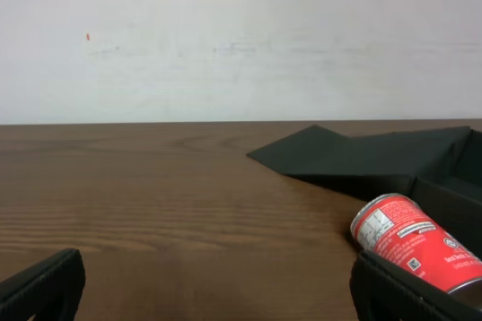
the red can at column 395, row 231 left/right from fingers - right 0.165 meters
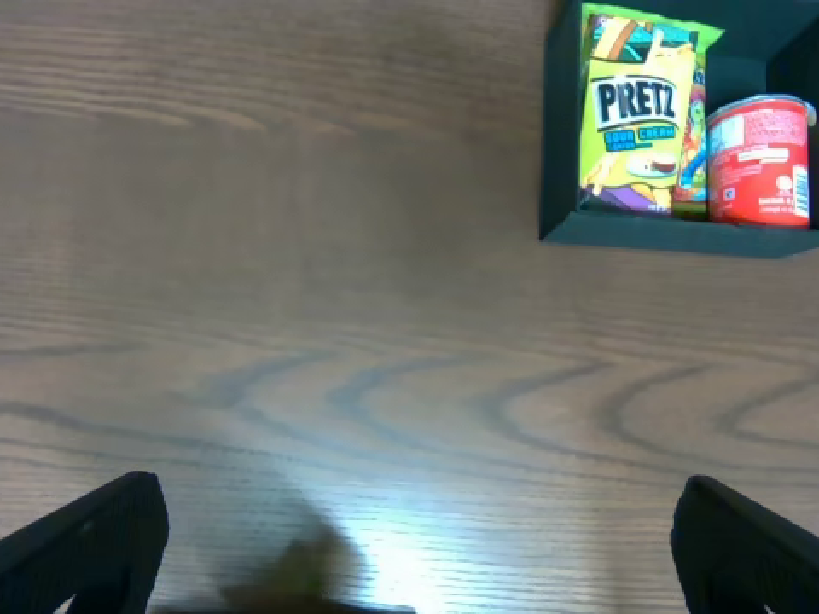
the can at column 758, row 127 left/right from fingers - right 0.251 meters
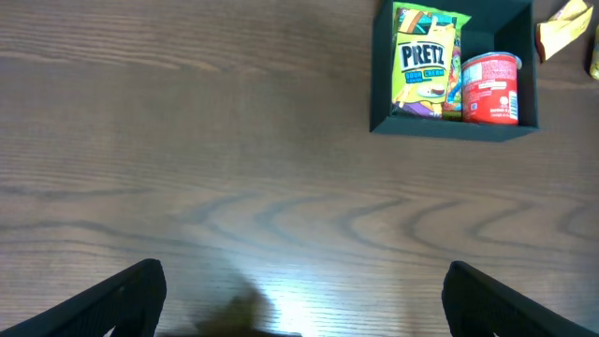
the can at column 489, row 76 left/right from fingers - right 0.250 meters
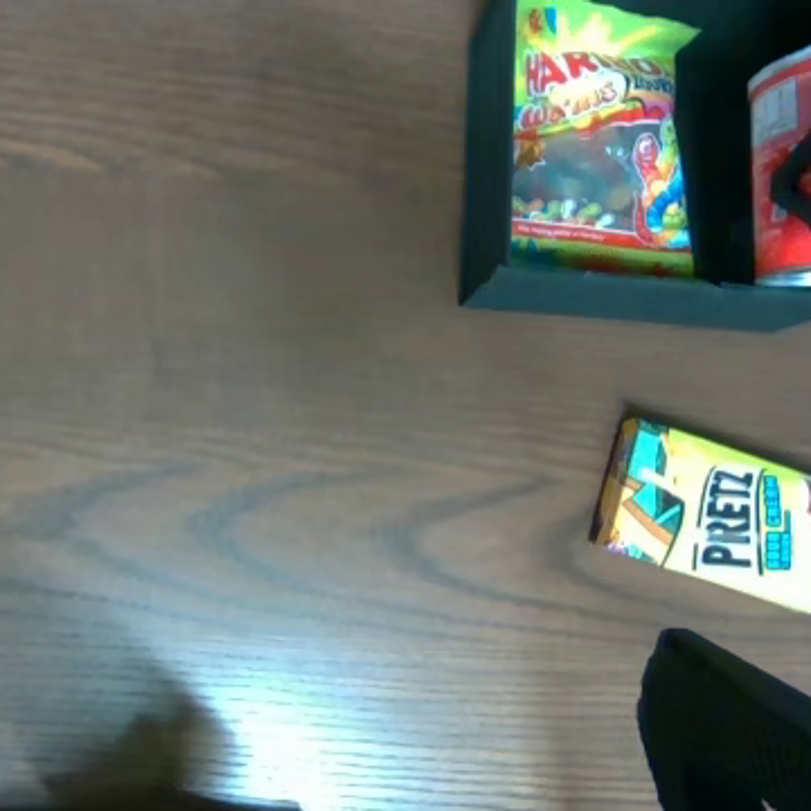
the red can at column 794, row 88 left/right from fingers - right 0.230 meters
